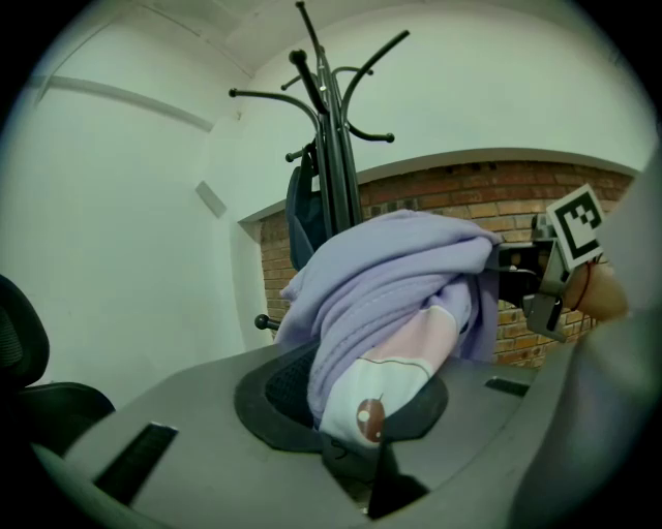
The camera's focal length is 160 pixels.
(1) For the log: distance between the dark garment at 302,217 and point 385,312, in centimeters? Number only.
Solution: 18.5
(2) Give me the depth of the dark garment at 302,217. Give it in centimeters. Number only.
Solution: 22.1
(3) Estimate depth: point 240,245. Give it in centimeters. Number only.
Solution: 83.5
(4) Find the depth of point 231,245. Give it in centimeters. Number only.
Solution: 78.7
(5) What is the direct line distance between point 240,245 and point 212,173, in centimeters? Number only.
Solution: 47.0
